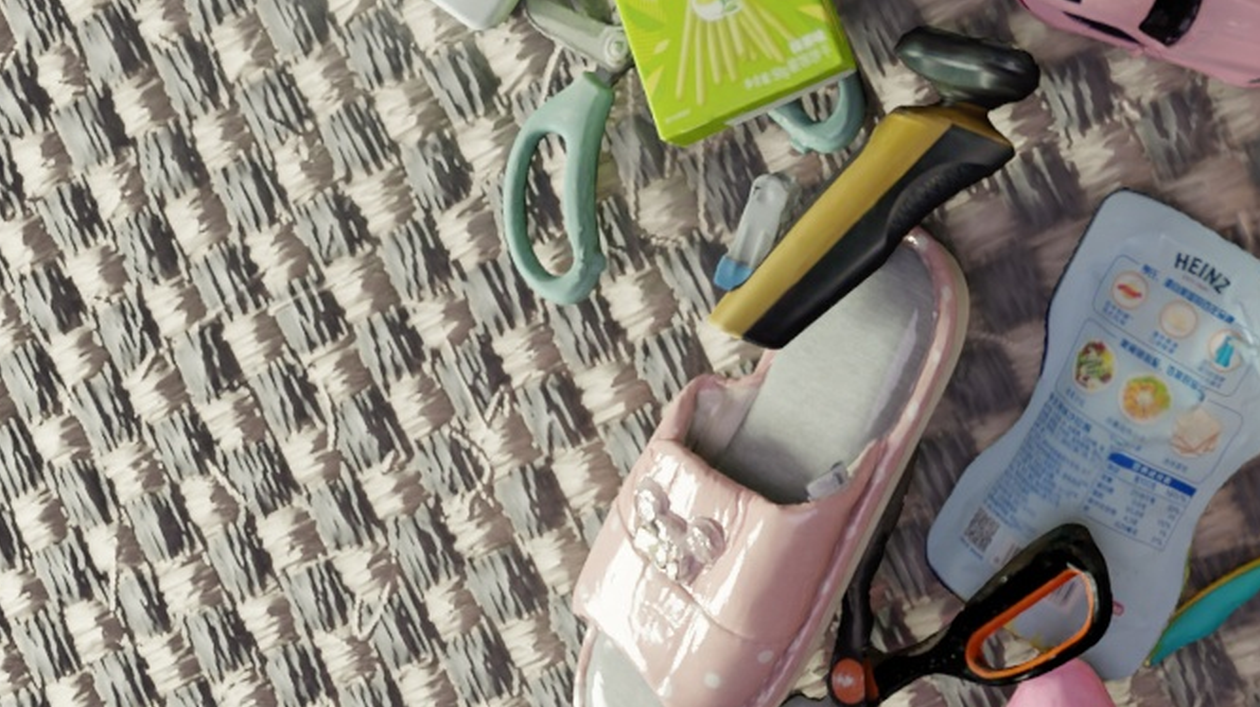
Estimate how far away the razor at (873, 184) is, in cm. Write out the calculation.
Edge pixels: (994, 43), (782, 348)
Physical size across the line of sight ≈ 15.1 cm
Size in pixels = √((994 - 782)² + (348 - 43)²) = 371 px
Focal length ≈ 1740 px
Depth = focal length × physical size / size in pixels = 1740 × 15.1 / 371 = 70.8 cm
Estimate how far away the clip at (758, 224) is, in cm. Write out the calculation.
Edge pixels: (780, 172), (729, 291)
Physical size across the line of sight ≈ 5.6 cm
Size in pixels = √((780 - 729)² + (291 - 172)²) = 129 px
Depth = focal length × physical size / size in pixels = 1740 × 5.6 / 129 = 75.5 cm
